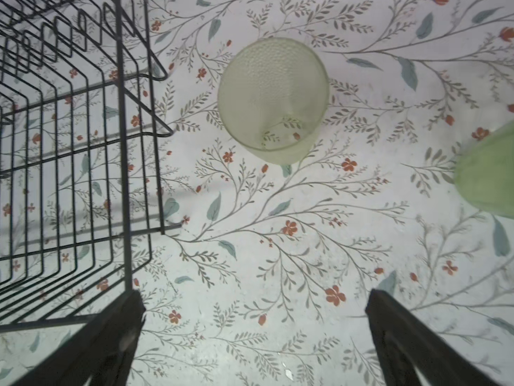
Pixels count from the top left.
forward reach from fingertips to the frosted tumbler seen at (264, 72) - 15.6 cm.
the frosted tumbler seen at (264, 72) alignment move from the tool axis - Right by 1.0 cm / up by 6.6 cm.
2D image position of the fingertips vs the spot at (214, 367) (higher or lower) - Higher.
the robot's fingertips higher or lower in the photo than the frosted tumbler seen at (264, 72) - Lower.
